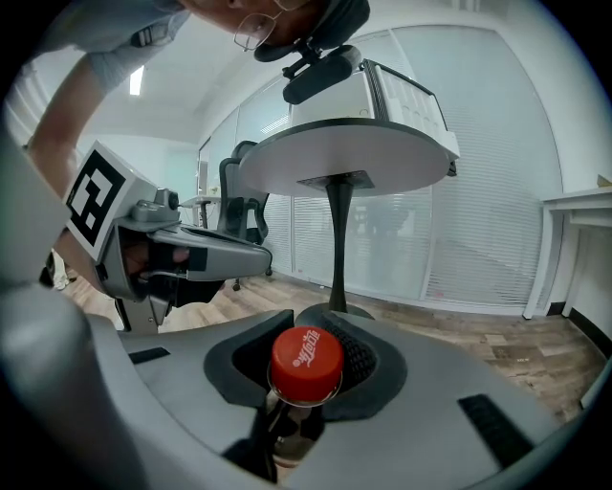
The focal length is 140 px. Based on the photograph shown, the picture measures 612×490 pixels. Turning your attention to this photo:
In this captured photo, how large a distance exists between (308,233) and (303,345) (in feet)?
3.707

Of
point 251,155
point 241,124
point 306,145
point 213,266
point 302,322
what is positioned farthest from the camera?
point 241,124

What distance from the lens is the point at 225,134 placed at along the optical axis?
1957mm

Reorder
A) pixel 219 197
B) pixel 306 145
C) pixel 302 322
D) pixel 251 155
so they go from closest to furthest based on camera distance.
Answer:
pixel 306 145 < pixel 251 155 < pixel 302 322 < pixel 219 197

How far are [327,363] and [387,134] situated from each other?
325 mm

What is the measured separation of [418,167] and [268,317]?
49.1 centimetres

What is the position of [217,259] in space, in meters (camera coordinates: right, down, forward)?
(-0.069, 0.016, 0.100)

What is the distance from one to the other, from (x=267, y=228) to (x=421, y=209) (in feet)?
3.984

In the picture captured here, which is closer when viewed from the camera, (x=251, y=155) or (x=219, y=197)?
(x=251, y=155)

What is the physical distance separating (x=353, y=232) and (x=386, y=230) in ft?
0.734

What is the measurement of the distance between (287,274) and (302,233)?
45.3 centimetres

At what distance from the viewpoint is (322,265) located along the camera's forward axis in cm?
114.0

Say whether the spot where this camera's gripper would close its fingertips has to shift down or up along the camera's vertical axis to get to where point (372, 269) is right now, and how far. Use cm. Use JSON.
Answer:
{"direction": "down", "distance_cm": 14.9}

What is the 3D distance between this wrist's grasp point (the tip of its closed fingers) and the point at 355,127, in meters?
0.277

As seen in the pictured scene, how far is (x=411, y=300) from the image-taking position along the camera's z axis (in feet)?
2.499

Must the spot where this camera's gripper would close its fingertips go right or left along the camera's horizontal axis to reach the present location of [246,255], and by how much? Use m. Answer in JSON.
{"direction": "left", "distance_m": 0.046}

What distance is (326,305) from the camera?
2.738ft

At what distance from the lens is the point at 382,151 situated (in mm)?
277

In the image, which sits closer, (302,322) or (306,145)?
(306,145)

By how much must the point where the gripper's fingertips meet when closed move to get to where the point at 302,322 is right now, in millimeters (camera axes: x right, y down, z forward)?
(-20, 378, 577)

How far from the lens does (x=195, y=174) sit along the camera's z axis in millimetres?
2884

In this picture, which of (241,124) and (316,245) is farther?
(241,124)

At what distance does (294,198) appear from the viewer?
1.238 m

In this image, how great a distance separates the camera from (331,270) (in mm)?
1098

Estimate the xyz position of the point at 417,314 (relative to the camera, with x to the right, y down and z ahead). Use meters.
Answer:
(0.629, 0.431, 0.657)

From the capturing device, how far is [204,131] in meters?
2.544

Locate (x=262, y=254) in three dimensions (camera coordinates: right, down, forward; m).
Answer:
(-0.043, 0.014, 0.133)
